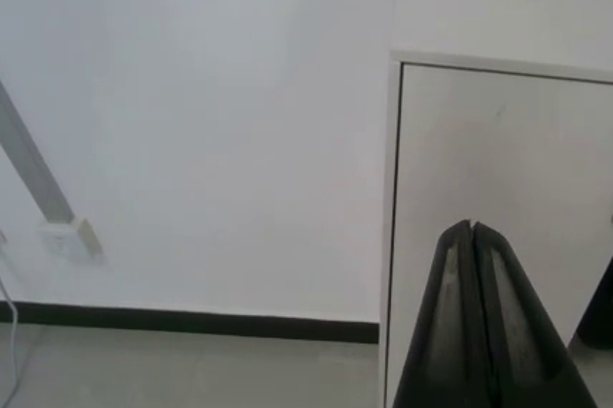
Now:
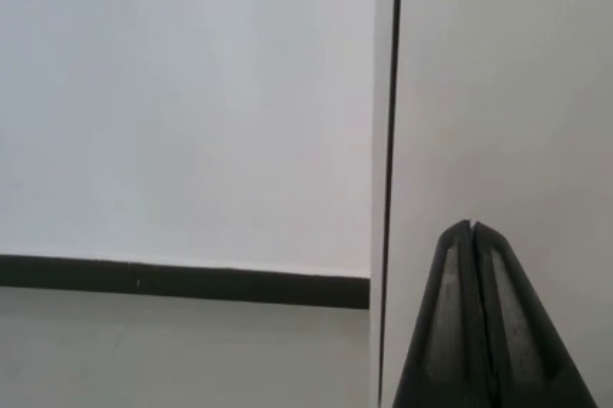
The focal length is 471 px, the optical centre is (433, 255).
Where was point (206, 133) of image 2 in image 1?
[267, 234]
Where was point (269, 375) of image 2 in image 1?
[307, 394]
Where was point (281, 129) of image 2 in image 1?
[318, 231]
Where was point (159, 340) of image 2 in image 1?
[226, 369]
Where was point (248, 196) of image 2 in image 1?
[293, 271]
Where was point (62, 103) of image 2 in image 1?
[170, 217]
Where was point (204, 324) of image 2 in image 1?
[257, 356]
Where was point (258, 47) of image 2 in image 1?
[306, 187]
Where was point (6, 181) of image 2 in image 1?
[123, 262]
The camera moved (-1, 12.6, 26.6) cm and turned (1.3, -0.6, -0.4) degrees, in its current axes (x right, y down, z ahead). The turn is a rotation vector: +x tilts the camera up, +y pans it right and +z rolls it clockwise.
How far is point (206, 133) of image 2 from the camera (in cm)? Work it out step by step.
In image 1: (267, 234)
Lens distortion: small
Without the rotation = (267, 234) rotated by (-1.3, 0.6, 0.4) degrees = (273, 244)
Shift in y = 244 - 133 = 111 px
Pixels from centre = 244 - 255 = -11 px
Depth = (focal length × move down - pixels from centre × move ahead) / shift = (471 × 12.6 - (-11) × 26.6) / 111 = (5934.6 - (-292.6)) / 111 = 6227.2 / 111 = 56.1 cm
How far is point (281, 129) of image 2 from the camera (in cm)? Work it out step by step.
In image 1: (318, 231)
Lens distortion: small
Without the rotation = (318, 231) rotated by (-1.3, 0.6, 0.4) degrees = (323, 241)
Shift in y = 241 - 129 = 112 px
Pixels from centre = 241 - 255 = -14 px
Depth = (focal length × move down - pixels from centre × move ahead) / shift = (471 × 12.6 - (-14) × 26.6) / 112 = (5934.6 - (-372.4)) / 112 = 6307 / 112 = 56.3 cm
